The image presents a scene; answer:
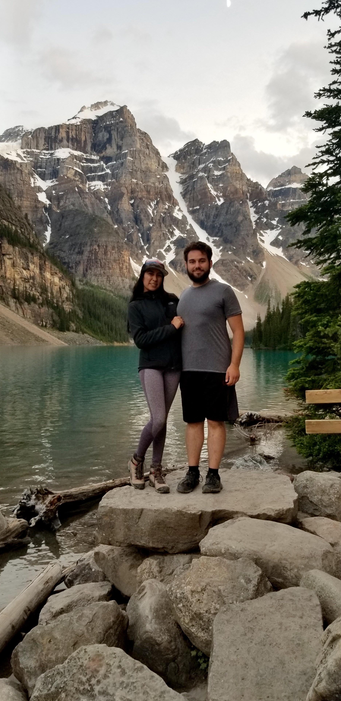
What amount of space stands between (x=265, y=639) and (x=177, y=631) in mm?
1234

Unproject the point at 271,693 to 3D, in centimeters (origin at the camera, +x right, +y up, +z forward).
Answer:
(68, -232, 310)

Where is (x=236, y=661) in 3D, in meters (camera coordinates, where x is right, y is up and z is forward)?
(0.48, -2.27, 3.35)

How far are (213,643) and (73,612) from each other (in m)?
1.61

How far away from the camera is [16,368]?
1993 inches

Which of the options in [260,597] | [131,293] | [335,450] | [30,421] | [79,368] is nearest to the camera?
[260,597]

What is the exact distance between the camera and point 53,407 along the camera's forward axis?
27300 mm

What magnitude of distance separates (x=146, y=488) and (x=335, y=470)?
743 centimetres

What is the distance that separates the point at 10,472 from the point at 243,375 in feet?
124

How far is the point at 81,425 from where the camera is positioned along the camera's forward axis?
22258 millimetres

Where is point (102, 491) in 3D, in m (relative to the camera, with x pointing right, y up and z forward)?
(-1.65, -3.44, 11.15)

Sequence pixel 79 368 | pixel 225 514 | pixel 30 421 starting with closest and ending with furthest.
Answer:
1. pixel 225 514
2. pixel 30 421
3. pixel 79 368

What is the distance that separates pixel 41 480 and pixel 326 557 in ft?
35.1

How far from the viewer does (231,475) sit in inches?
280

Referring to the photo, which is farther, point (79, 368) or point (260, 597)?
point (79, 368)

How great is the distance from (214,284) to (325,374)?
5.81 m

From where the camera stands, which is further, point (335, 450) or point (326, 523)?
point (335, 450)

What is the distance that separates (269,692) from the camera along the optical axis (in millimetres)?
3117

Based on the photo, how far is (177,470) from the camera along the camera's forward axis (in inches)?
361

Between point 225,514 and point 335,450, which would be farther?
point 335,450

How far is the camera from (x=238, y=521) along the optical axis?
5.26m

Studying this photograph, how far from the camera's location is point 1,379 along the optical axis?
40032mm

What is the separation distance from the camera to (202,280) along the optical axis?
6.32 metres
